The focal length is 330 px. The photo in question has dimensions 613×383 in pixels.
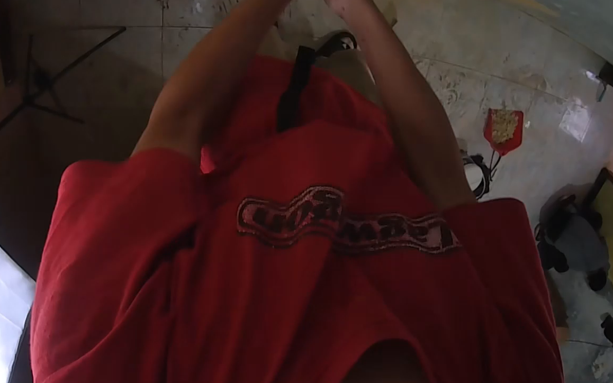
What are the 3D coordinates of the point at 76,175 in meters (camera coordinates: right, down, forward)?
(-0.203, -0.009, 0.237)

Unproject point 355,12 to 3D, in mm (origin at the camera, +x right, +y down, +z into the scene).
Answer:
(68, -229, 374)

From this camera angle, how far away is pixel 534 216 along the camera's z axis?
2.060 meters

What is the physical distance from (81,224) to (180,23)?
116.8 cm

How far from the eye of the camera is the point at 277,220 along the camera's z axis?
24.2cm

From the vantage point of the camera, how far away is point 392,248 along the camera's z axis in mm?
245

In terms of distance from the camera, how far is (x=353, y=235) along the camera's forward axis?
0.853 ft

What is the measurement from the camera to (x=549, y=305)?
0.227m

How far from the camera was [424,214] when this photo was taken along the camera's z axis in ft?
0.930

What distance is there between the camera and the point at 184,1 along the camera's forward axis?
104.0 centimetres

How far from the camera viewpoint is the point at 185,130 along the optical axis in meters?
0.310

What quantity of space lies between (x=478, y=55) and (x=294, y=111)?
4.486 feet

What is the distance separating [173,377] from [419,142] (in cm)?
34.6

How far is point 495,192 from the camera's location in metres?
1.832

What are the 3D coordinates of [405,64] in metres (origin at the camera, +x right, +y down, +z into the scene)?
(0.126, -0.154, 0.370)

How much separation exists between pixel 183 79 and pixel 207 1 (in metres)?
0.981

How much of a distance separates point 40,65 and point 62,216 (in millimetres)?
1306
